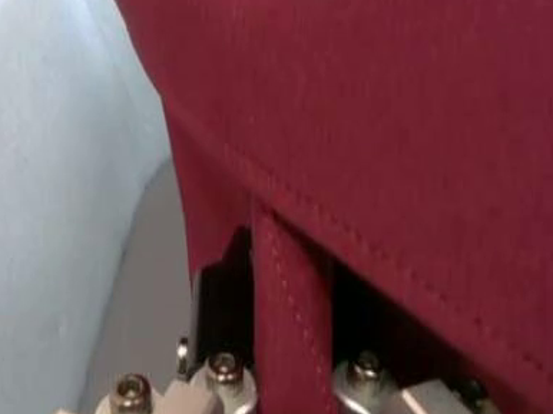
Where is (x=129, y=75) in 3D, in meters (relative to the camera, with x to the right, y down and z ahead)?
(-0.257, -0.171, 0.798)

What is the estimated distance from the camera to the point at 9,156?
22.19 inches

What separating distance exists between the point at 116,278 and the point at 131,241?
0.193 ft

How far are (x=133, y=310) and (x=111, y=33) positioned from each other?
1.118ft

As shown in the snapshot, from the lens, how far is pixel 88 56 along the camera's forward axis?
2.391 ft

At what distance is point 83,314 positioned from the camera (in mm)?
674

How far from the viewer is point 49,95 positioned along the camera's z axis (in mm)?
639

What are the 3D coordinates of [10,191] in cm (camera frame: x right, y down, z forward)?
(-34.2, -1.6, 56.2)

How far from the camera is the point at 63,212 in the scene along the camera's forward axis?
0.652m

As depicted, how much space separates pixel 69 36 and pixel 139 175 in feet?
0.767

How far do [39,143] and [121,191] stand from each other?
0.196 m

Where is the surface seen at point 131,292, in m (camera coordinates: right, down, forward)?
(-0.237, 0.105, 0.728)

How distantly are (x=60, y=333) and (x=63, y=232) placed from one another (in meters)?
0.110

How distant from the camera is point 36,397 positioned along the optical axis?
22.39 inches

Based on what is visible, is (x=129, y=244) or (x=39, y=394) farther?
(x=129, y=244)

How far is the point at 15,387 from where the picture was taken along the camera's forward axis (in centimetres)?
53.8

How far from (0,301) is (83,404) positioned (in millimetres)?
175

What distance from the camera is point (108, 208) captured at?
0.757 metres

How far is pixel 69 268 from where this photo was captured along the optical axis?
2.149ft
